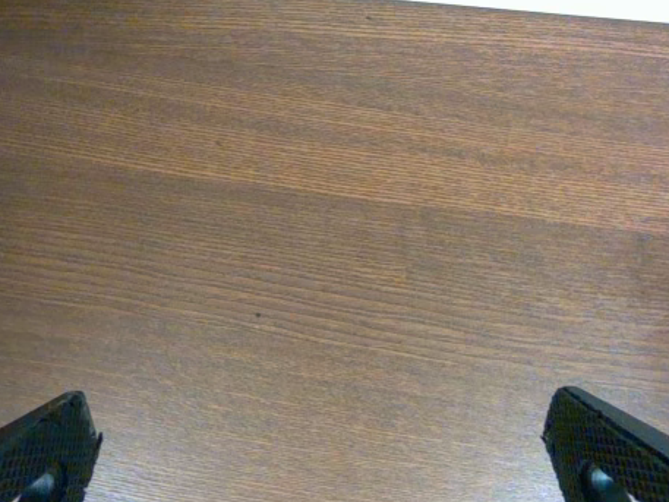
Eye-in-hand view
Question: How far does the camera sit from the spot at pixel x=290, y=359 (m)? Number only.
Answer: 0.336

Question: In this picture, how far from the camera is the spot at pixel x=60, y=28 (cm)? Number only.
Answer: 36.8

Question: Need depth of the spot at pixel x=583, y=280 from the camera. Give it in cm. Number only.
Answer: 32.7

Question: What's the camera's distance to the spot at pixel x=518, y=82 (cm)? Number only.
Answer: 34.0

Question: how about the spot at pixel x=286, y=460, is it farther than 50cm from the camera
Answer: nope

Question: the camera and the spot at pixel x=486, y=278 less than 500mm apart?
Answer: yep

